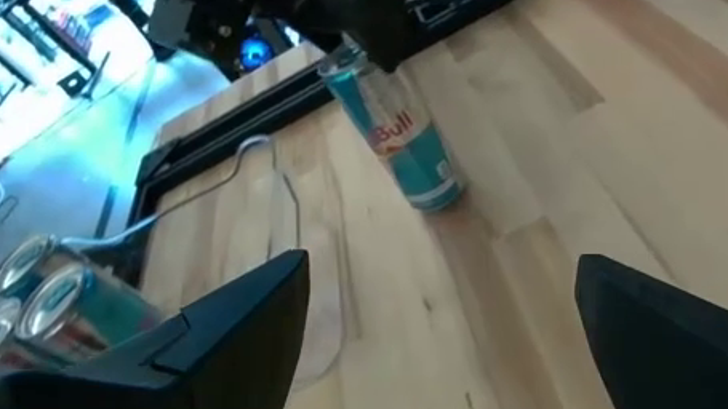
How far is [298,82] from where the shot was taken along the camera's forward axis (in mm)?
657

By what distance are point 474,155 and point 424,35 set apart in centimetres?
20.8

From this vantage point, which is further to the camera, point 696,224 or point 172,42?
point 696,224

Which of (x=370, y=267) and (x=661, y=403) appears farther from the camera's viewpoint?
(x=370, y=267)

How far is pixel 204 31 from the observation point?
0.256 m

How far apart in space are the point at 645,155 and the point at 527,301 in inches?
5.39

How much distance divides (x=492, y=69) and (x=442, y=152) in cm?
15.9

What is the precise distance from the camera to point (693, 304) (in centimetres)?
7.7

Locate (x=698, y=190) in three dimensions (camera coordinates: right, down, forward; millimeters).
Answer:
(215, -9, 317)

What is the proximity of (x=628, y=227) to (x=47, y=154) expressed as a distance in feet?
13.310

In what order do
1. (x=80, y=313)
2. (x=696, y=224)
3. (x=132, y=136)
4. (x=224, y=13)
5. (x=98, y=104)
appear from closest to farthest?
(x=224, y=13)
(x=696, y=224)
(x=80, y=313)
(x=132, y=136)
(x=98, y=104)

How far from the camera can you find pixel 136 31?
12.940 ft

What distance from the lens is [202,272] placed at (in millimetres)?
524

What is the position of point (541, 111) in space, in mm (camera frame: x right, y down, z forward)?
(152, -80, 432)

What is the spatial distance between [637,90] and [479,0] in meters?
0.231

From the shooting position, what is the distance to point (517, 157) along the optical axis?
413 millimetres

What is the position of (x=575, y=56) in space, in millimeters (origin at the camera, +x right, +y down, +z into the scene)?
(192, -134, 453)

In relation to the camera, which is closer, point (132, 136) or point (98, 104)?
point (132, 136)

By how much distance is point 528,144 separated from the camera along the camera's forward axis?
0.416 m

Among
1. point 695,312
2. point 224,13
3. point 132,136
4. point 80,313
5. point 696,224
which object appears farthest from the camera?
point 132,136

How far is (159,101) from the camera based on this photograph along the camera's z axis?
3.293 m

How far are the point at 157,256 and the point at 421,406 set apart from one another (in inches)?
14.70

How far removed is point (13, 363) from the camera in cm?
34.4
